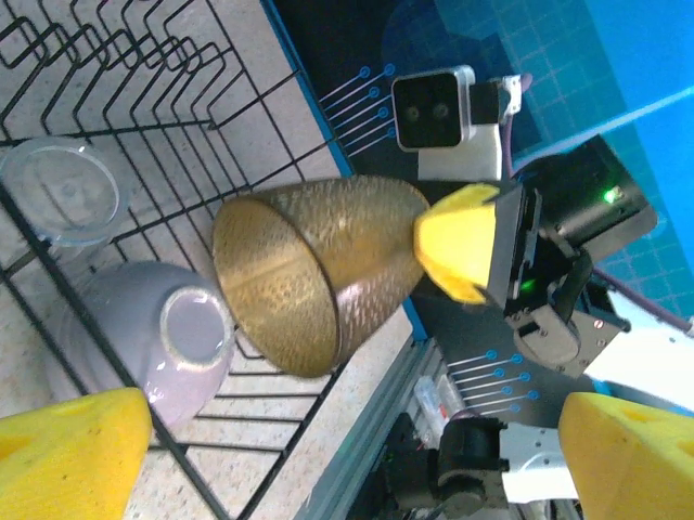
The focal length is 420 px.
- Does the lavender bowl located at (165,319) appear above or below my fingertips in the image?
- The lavender bowl located at (165,319) appears above the fingertips in the image.
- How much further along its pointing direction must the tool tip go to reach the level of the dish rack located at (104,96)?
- Close to 32cm.
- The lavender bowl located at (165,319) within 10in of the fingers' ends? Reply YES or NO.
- YES
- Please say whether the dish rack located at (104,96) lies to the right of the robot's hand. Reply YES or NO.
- NO
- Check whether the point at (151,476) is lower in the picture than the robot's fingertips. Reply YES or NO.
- YES.
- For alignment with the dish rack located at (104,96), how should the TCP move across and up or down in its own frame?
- The alignment correction needed for the dish rack located at (104,96) in the gripper frame is 22cm to the left and 3cm up.
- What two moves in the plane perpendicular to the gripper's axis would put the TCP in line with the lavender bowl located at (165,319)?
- It's 11cm to the left and 7cm down in the gripper's frame.
